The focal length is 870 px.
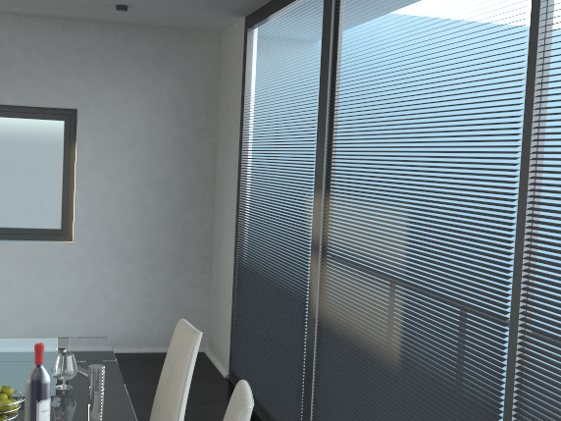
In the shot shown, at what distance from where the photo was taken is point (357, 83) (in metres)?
4.05

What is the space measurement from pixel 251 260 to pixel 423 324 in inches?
111

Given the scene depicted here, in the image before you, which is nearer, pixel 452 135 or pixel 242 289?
pixel 452 135

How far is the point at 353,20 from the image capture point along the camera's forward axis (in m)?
4.23

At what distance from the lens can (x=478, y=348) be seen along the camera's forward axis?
9.39 feet

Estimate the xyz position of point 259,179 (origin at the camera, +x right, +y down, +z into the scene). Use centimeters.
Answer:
(-14, -21, 590)

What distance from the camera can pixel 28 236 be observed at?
7.19 m

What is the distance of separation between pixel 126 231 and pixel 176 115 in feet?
3.43

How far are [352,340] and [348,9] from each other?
63.6 inches

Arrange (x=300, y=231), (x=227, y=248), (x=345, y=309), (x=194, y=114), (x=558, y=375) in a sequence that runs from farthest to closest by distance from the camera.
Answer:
(x=194, y=114) → (x=227, y=248) → (x=300, y=231) → (x=345, y=309) → (x=558, y=375)

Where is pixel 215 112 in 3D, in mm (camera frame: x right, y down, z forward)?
(-549, -824, 7320)

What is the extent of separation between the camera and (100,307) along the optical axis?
7178 mm

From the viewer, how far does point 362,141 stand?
405cm

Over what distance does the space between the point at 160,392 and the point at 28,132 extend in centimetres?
409

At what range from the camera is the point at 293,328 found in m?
4.91

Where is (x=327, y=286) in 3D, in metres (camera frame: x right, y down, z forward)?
(0.24, 0.38, 4.40)

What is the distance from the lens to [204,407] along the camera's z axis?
576 cm

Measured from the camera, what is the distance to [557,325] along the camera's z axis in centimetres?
243

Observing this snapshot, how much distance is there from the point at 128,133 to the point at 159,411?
12.9 ft

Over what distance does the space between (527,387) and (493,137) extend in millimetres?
818

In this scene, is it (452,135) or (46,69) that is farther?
(46,69)

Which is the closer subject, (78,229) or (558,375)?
(558,375)

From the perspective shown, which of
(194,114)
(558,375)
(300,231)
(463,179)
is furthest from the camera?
(194,114)
